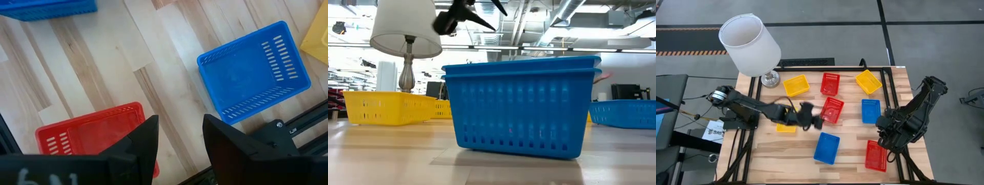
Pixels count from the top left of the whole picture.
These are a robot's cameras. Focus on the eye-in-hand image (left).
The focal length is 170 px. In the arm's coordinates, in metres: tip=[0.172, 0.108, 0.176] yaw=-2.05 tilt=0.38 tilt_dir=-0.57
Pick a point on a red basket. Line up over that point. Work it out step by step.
Red basket: pixel (90, 135)
Where the gripper would land: (168, 106)
Offset right in the picture ≈ -0.139 m
Offset up in the picture ≈ -0.053 m
Picture right, in the arm's axes = (cos(yaw), sin(yaw)) = (cos(-2.05), sin(-2.05)) = (-0.461, -0.887)
Picture up, in the arm's axes = (-sin(yaw), cos(yaw)) = (0.887, -0.461)
Move = offset right × picture right + offset up × picture up = -0.139 × (-0.461, -0.887) + (-0.053) × (0.887, -0.461) = (0.017, 0.148) m
Goal = tip + move = (0.172, 0.108) + (0.017, 0.148) = (0.189, 0.256) m
Distance to move = √(0.017² + 0.148²) = 0.149 m
Already lined up (within 0.02 m)? 0.149 ≥ 0.02, so no
